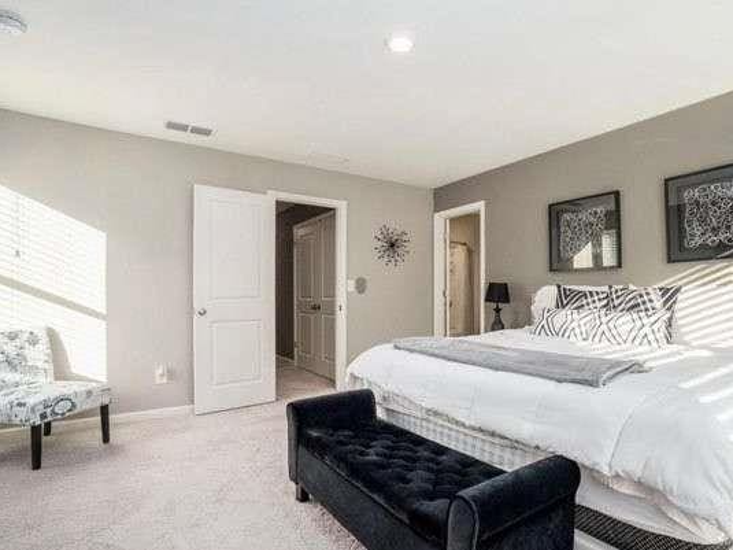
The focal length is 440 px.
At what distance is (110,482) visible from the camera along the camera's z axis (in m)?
2.60

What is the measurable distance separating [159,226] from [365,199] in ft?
7.12

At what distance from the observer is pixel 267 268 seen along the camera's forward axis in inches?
172

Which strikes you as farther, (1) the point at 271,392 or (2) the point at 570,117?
(1) the point at 271,392

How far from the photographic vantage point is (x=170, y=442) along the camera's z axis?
3245 mm

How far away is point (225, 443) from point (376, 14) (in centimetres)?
289

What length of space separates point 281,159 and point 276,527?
3.45m

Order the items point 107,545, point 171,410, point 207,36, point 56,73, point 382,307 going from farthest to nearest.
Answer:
1. point 382,307
2. point 171,410
3. point 56,73
4. point 207,36
5. point 107,545

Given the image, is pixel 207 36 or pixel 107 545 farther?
pixel 207 36

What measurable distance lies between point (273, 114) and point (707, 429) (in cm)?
323

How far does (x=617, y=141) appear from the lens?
3545mm

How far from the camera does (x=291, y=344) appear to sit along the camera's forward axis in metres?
6.73

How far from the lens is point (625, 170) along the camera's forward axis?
349cm

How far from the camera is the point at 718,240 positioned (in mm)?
2911

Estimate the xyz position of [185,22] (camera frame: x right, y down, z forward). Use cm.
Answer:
(-91, -127, 226)

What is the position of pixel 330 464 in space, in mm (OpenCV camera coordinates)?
(-150, 813, 1884)

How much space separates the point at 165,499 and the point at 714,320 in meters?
3.41

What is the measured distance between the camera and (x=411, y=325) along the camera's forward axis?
538 centimetres

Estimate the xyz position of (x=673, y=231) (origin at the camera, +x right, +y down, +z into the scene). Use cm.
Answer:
(233, -33, 316)

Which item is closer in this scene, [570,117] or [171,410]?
[570,117]

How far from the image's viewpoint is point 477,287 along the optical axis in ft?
25.0

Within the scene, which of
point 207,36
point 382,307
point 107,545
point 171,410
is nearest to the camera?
point 107,545

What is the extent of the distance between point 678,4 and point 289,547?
3048 millimetres
